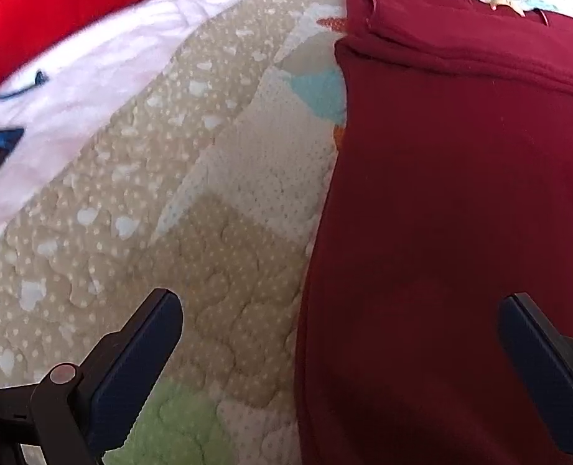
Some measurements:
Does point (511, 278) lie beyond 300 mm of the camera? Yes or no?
No

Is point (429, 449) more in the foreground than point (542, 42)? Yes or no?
Yes

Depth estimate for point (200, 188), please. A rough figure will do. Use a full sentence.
Point (200, 188) has a depth from the camera of 211 mm.

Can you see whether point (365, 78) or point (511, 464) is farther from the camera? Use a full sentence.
When point (365, 78) and point (511, 464) are compared by camera distance, the farther is point (365, 78).

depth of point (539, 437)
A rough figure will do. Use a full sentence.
The z-distance from the camera to point (539, 437) is 112 mm.

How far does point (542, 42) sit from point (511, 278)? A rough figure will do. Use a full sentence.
A string stretched from point (511, 278) to point (542, 42) would measure 271 mm.

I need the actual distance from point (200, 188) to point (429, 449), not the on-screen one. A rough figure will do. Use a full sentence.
The straight-line distance between point (200, 188) and point (429, 449) is 171 mm.

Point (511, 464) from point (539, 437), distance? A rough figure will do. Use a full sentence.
Going straight from point (511, 464) to point (539, 437) covers 17 mm.

